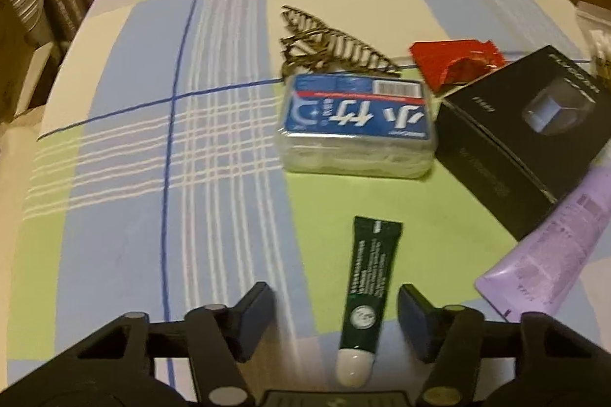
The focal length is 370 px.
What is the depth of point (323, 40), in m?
0.248
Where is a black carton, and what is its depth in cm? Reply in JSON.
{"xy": [535, 132], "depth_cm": 16.7}
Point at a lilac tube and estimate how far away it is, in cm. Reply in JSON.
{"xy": [554, 244], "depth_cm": 16.3}
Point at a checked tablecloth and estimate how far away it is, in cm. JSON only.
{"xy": [122, 210], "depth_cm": 19.3}
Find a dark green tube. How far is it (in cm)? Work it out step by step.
Pixel: (368, 298)
Edges: (346, 300), (385, 305)
Apparent size = √((385 - 346)² + (305 - 300)²) = 39 px
Real size ≈ 1.8 cm
Depth = focal length · real size / apparent size = 370 · 1.8 / 39 = 17.1 cm
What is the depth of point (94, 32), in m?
0.286
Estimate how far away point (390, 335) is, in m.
0.160
